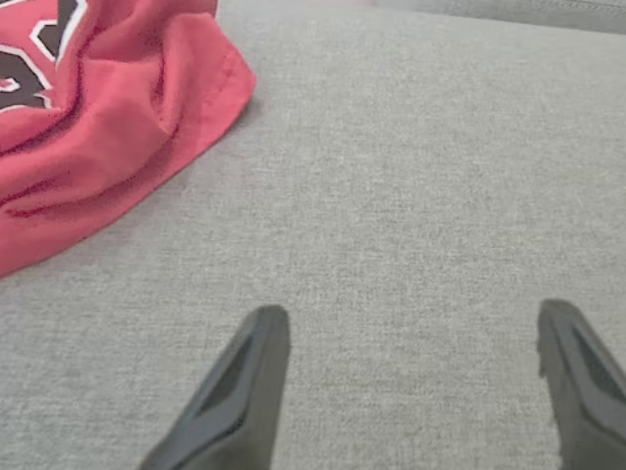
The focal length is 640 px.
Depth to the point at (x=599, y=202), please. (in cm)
approximately 24.6 centimetres

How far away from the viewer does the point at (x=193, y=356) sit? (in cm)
approximately 19.1 centimetres

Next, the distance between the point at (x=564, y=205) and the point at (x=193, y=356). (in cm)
approximately 15.1 centimetres

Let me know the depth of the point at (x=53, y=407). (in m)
approximately 0.180 metres

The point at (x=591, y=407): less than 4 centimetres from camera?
no

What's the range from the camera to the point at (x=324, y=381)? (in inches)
approximately 7.3 inches

